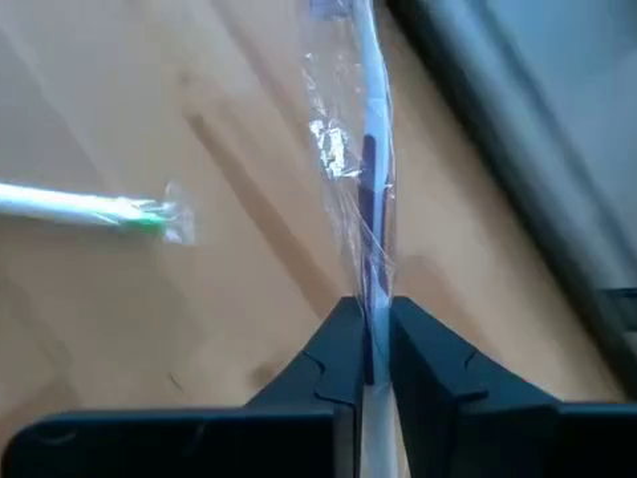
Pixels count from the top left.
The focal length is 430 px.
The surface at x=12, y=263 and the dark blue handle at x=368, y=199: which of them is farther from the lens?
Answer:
Probably the surface at x=12, y=263.
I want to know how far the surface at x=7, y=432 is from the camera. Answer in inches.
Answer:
Estimated at 5.9 in.
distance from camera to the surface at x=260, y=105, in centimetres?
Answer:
Around 20.8 cm.
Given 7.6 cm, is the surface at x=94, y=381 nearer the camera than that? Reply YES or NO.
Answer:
NO
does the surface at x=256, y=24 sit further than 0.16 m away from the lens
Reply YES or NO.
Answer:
YES
